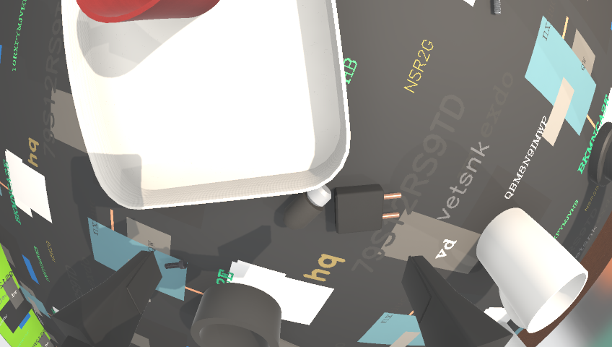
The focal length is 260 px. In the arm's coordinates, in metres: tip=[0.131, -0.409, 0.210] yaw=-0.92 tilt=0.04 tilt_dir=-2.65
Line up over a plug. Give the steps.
Plug: pixel (361, 208)
Going straight down, the gripper lands at: (289, 166)
Gap right in the picture ≈ 0.056 m
Gap up in the picture ≈ -0.030 m
Picture right, in the arm's axes = (cos(yaw), sin(yaw)) = (cos(-0.92), sin(-0.92)) = (0.606, -0.796)
Picture up, in the arm's axes = (-sin(yaw), cos(yaw)) = (0.796, 0.606)
Move = gap right × picture right + gap up × picture up = 0.056 × (0.606, -0.796) + (-0.030) × (0.796, 0.606) = (0.010, -0.063) m
Target = tip + move = (0.131, -0.409) + (0.010, -0.063) = (0.141, -0.472) m
Length of the move = √(0.010² + (-0.063)²) = 0.064 m
Lined up before moving (within 0.02 m)? 0.064 ≥ 0.02, so no
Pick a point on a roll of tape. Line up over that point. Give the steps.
Roll of tape: pixel (237, 311)
Going straight down, the gripper lands at: (289, 166)
Gap right in the picture ≈ -0.052 m
Gap up in the picture ≈ -0.134 m
Picture right, in the arm's axes = (cos(yaw), sin(yaw)) = (cos(-0.92), sin(-0.92)) = (0.606, -0.796)
Picture up, in the arm's axes = (-sin(yaw), cos(yaw)) = (0.796, 0.606)
Move = gap right × picture right + gap up × picture up = -0.052 × (0.606, -0.796) + (-0.134) × (0.796, 0.606) = (-0.138, -0.040) m
Target = tip + move = (0.131, -0.409) + (-0.138, -0.040) = (-0.007, -0.449) m
Length of the move = √((-0.138)² + (-0.040)²) = 0.144 m
Lined up before moving (within 0.02 m)? 0.144 ≥ 0.02, so no
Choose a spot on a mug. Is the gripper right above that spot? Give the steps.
Mug: pixel (529, 270)
Going straight down, the gripper lands at: (289, 166)
Gap right in the picture ≈ 0.209 m
Gap up in the picture ≈ -0.065 m
Picture right, in the arm's axes = (cos(yaw), sin(yaw)) = (cos(-0.92), sin(-0.92)) = (0.606, -0.796)
Picture up, in the arm's axes = (-sin(yaw), cos(yaw)) = (0.796, 0.606)
Move = gap right × picture right + gap up × picture up = 0.209 × (0.606, -0.796) + (-0.065) × (0.796, 0.606) = (0.075, -0.206) m
Target = tip + move = (0.131, -0.409) + (0.075, -0.206) = (0.206, -0.615) m
Length of the move = √(0.075² + (-0.206)²) = 0.219 m
Lined up (within 0.02 m)? 0.219 ≥ 0.02, so no
